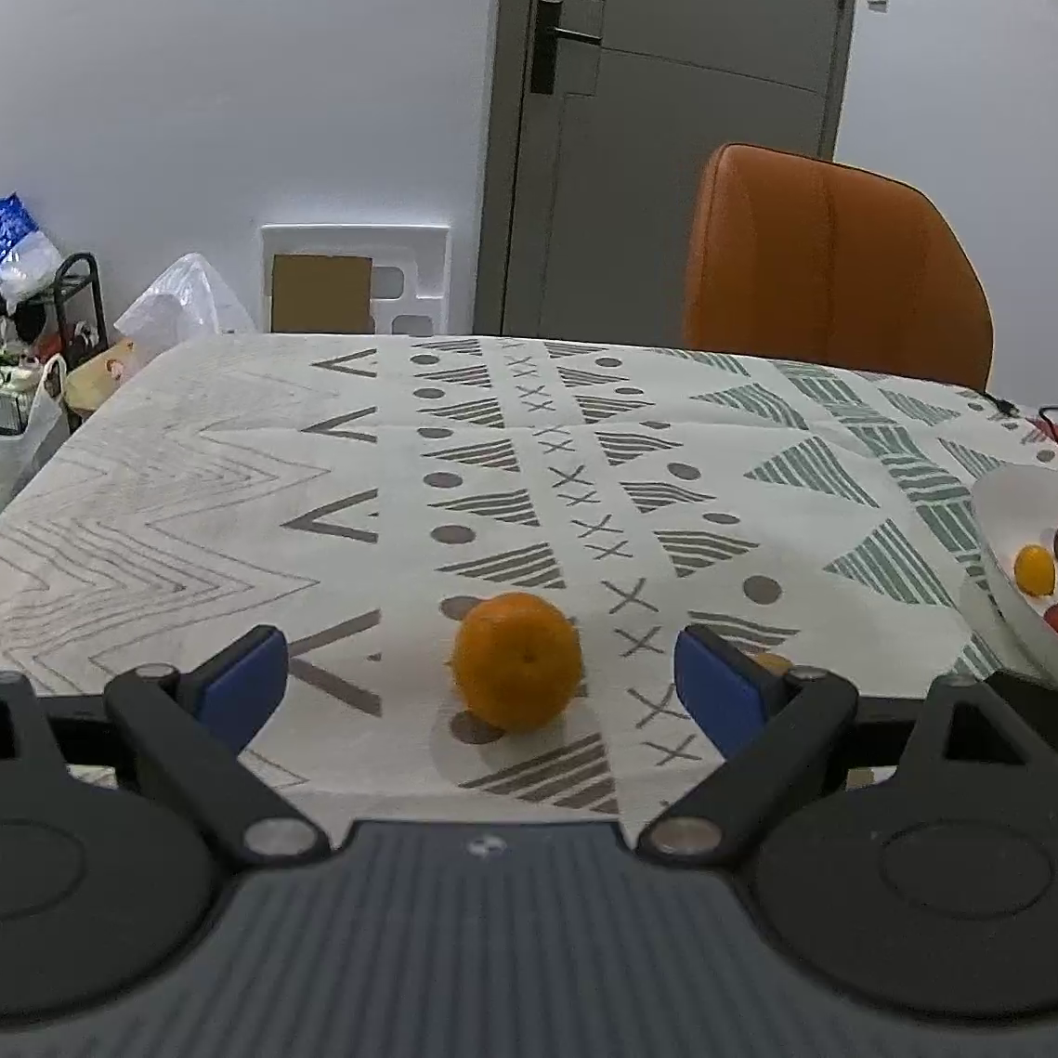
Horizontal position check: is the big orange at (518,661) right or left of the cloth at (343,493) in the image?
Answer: Right
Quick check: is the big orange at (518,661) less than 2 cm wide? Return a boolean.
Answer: False
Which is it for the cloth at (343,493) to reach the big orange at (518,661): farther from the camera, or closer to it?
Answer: Closer
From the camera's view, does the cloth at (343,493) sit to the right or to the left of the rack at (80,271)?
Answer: Right
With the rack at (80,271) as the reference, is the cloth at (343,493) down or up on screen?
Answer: Down
